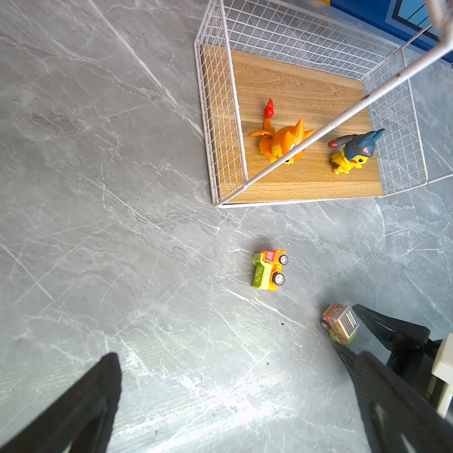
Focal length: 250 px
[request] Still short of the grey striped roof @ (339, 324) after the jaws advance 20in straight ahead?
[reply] no
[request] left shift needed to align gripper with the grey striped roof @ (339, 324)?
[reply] no
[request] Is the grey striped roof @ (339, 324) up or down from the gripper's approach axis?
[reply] down
